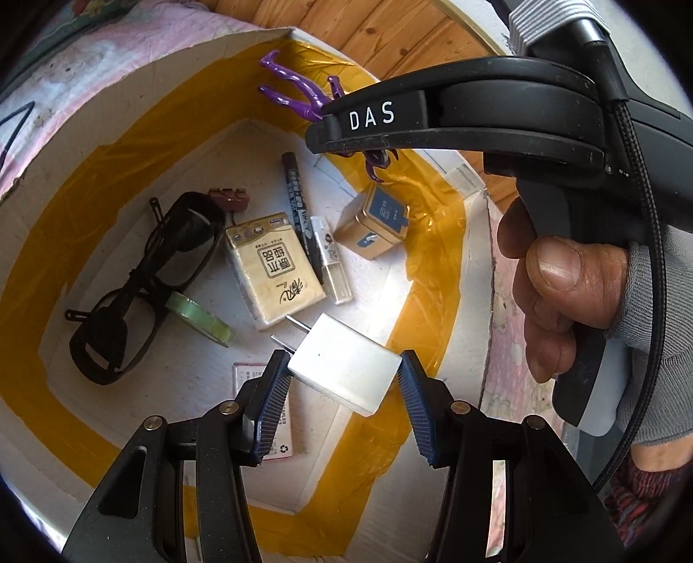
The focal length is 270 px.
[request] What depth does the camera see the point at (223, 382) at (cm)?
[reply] 16.4 cm.
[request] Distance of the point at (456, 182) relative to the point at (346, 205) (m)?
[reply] 0.109 m.
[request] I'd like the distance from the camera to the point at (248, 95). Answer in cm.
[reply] 18.5 cm.
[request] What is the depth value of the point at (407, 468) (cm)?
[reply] 11.9 cm.
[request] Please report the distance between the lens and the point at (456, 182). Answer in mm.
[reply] 211 mm.
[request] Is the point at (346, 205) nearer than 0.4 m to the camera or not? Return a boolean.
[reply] True
